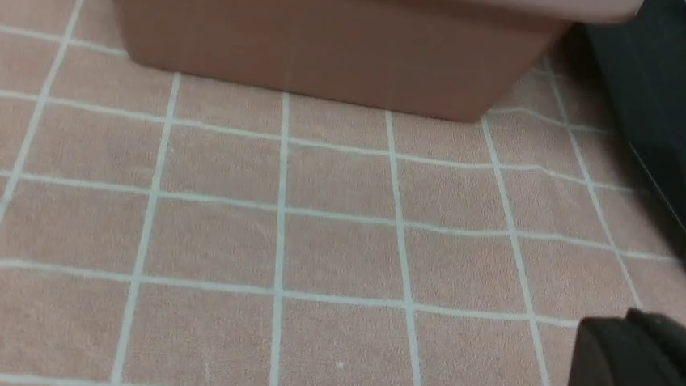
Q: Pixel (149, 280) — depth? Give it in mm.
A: Around 246 mm.
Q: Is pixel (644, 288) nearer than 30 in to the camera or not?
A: Yes.
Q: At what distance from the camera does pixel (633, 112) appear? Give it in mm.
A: Around 334 mm.
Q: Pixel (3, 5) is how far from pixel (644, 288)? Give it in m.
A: Around 0.299 m.
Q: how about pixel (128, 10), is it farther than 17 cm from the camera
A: Yes.
